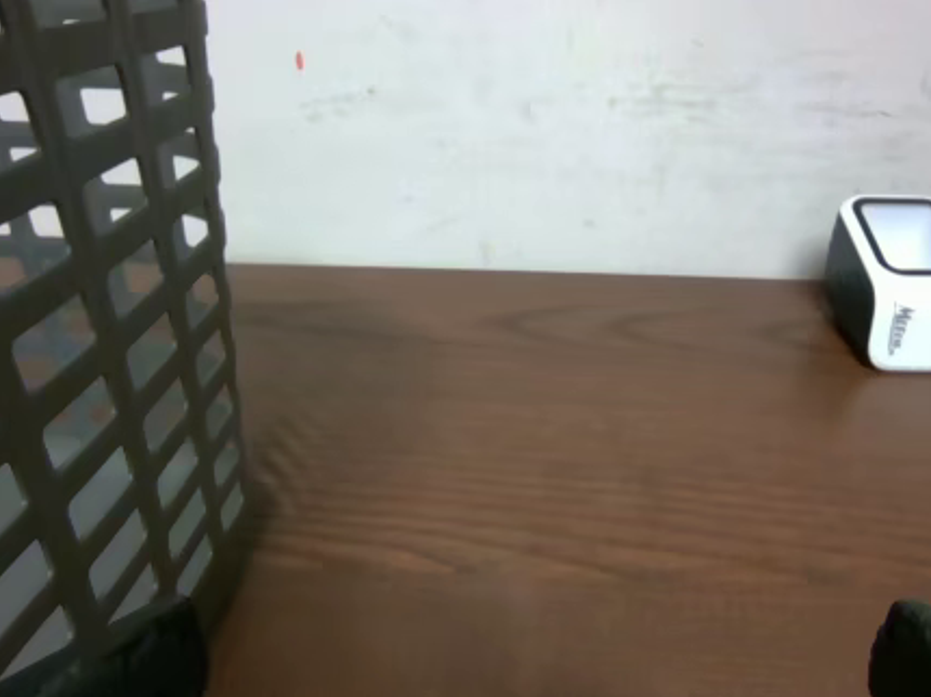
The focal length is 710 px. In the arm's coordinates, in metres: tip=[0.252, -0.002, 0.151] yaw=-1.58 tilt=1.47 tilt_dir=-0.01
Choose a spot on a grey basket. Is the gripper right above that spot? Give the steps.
Grey basket: at (42, 466)
Where the gripper would land: below the picture
Offset right in the picture ≈ -0.114 m
Offset up in the picture ≈ 0.065 m
Picture right, in the arm's axes = (cos(yaw), sin(yaw)) = (cos(-1.58), sin(-1.58)) = (-0.009, -1.000)
Picture up, in the arm's axes = (-sin(yaw), cos(yaw)) = (1.000, -0.009)
Move = offset right × picture right + offset up × picture up = -0.114 × (-0.009, -1.000) + 0.065 × (1.000, -0.009) = (0.066, 0.113) m
Target = tip + move = (0.252, -0.002) + (0.066, 0.113) = (0.318, 0.111) m
Distance to move = √(0.066² + 0.113²) = 0.131 m
Lined up (within 0.02 m)? 0.131 ≥ 0.02, so no
